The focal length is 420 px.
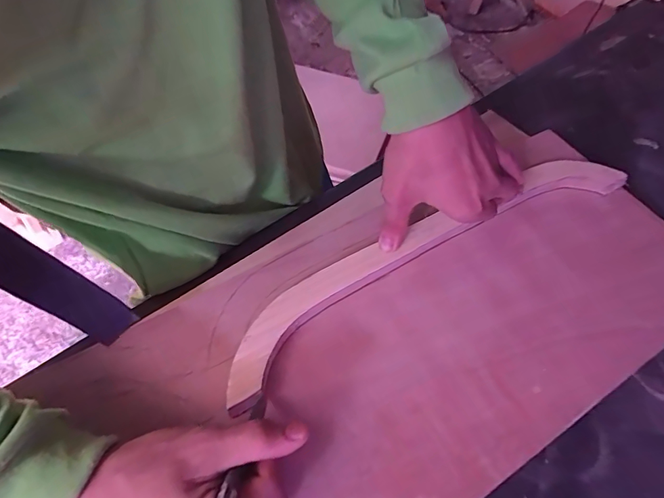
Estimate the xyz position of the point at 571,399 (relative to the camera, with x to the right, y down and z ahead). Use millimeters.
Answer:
(186, 117, 321)

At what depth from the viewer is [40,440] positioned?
230 mm

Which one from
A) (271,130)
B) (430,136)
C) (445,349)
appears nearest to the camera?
(430,136)

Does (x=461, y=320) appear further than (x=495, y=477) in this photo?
Yes

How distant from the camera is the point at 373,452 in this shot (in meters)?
0.298

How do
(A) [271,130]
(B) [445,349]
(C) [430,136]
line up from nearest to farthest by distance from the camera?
(C) [430,136] → (B) [445,349] → (A) [271,130]

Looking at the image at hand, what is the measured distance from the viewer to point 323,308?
35.4 centimetres

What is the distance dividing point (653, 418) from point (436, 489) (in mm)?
227

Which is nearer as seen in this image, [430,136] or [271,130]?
[430,136]

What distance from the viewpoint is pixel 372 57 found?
280 mm

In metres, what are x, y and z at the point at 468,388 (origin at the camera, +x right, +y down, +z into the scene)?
(0.107, 0.108, 0.324)

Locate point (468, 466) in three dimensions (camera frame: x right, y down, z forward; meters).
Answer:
(0.097, 0.154, 0.295)

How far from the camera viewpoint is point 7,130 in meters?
0.245

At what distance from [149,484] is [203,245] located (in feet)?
0.734

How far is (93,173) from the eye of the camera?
0.981 feet

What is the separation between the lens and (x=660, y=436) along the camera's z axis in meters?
0.358

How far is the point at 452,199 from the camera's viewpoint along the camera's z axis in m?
0.320

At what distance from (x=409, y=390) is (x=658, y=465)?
230 mm

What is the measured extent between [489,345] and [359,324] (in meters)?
0.109

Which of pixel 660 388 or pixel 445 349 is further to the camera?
pixel 660 388

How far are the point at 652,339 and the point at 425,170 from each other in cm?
24.6

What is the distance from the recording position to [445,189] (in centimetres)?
31.7

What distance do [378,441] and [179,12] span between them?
0.307m
